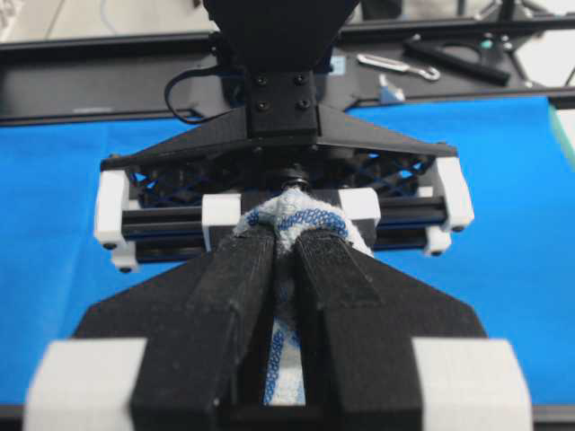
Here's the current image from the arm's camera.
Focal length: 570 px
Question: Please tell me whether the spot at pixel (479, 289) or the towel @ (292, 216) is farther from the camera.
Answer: Farther: the spot at pixel (479, 289)

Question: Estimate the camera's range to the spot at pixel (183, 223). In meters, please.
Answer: It's about 0.228 meters away.

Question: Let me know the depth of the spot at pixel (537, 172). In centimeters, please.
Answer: I'd estimate 60.2 centimeters.

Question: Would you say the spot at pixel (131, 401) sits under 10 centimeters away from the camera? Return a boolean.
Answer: True

